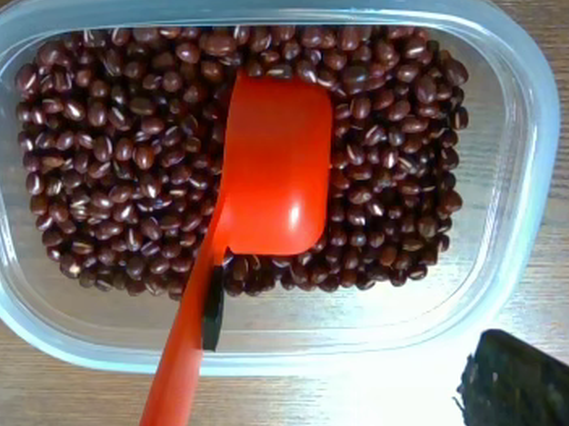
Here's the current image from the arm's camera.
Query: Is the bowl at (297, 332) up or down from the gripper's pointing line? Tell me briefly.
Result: You'd move down.
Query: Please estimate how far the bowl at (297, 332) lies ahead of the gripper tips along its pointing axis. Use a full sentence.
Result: Along the tool axis, the bowl at (297, 332) sits beyond the tool tip by 62 millimetres.
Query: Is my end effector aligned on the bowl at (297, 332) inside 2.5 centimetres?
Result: no
